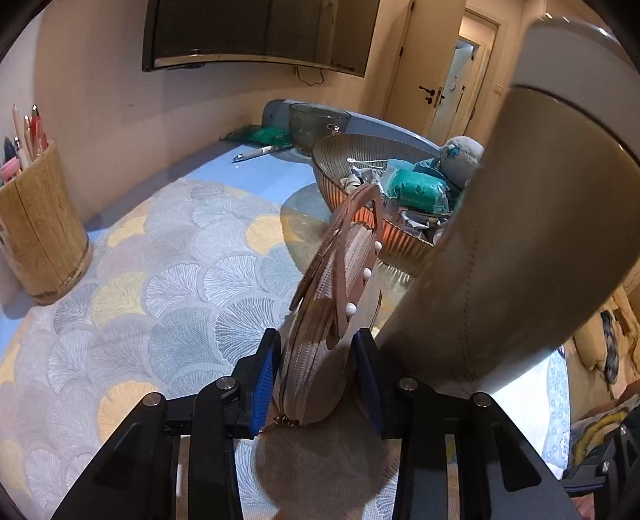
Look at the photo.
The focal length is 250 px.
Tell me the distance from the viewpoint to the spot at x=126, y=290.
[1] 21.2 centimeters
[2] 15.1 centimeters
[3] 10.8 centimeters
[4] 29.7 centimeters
[2] 15.1 centimeters
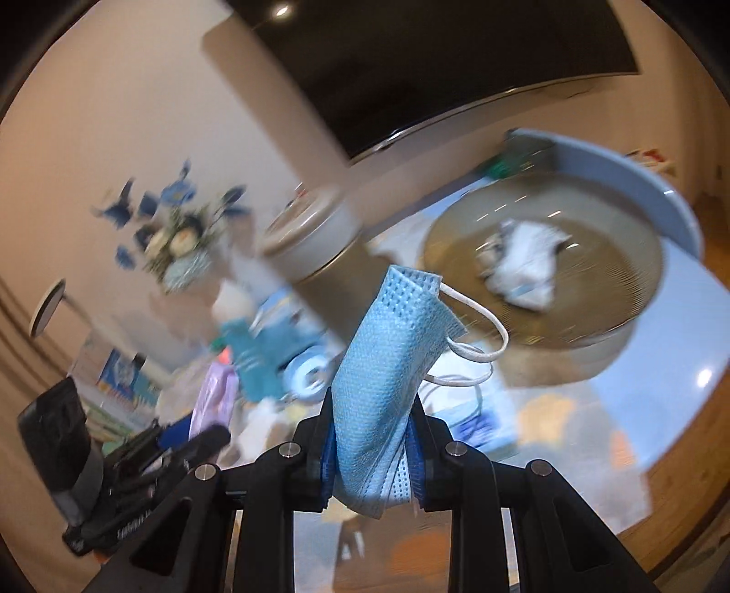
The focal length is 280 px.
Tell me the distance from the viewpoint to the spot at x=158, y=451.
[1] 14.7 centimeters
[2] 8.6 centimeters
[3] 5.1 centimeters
[1] 14.7 centimeters
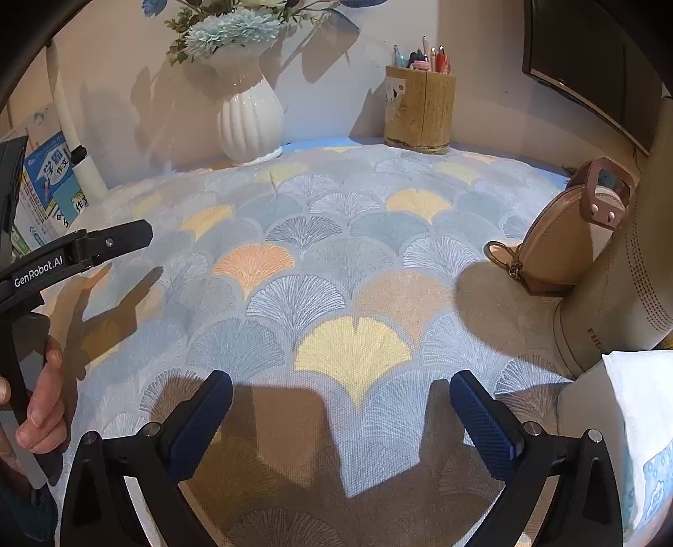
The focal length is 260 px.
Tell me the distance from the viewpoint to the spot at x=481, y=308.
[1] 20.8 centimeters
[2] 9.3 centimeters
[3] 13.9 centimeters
[3] 13.9 centimeters
